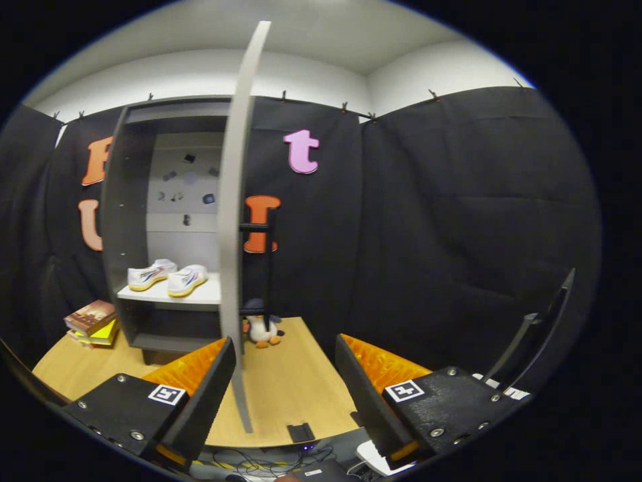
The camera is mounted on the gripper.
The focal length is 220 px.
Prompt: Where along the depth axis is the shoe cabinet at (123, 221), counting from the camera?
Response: The shoe cabinet at (123, 221) lies at roughly 17.1 in from the camera.

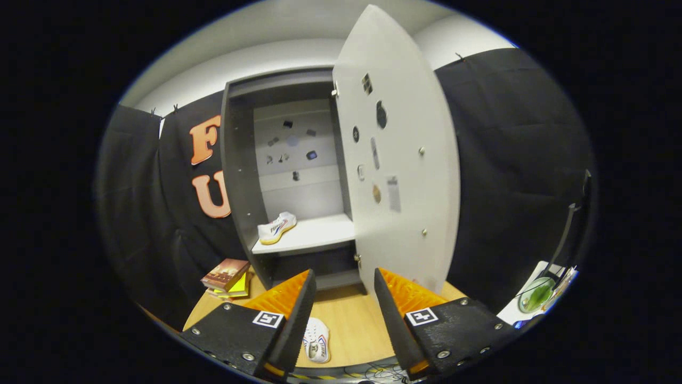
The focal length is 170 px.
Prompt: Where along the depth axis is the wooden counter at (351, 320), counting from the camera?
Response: The wooden counter at (351, 320) lies at roughly 15.8 in from the camera.

